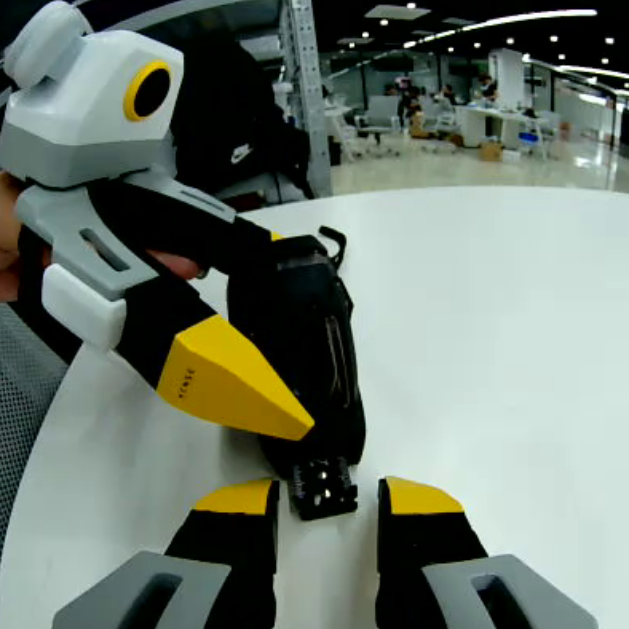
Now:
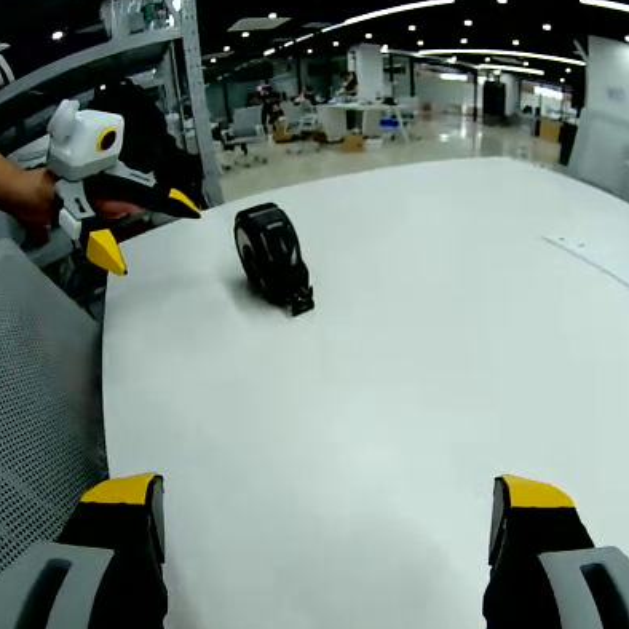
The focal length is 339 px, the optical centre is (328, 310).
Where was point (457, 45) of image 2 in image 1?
[598, 64]
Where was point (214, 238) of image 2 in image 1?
hidden
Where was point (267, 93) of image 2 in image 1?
[406, 86]
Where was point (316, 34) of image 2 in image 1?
[457, 31]
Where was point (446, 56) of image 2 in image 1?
[586, 75]
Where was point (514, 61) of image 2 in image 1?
out of view
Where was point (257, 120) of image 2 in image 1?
[393, 111]
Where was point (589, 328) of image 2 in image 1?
out of view
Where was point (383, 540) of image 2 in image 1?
out of view
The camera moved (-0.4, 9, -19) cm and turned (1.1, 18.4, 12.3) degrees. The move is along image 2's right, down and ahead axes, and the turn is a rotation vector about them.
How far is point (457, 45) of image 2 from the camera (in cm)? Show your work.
In image 1: (598, 64)
Lens distortion: too large to triangulate
Depth ≈ 445.8 cm
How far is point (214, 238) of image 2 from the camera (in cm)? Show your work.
In image 1: hidden, so can't triangulate
Depth ≈ 49.8 cm
